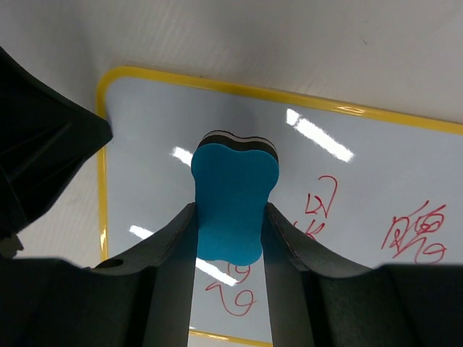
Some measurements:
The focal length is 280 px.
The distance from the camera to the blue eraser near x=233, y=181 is 139 mm.
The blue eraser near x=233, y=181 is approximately 36 mm in width.
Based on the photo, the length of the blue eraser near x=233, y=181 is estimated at 69 mm.
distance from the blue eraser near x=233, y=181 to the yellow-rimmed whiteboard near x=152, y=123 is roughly 75 mm
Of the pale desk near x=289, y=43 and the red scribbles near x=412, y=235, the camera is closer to the pale desk.
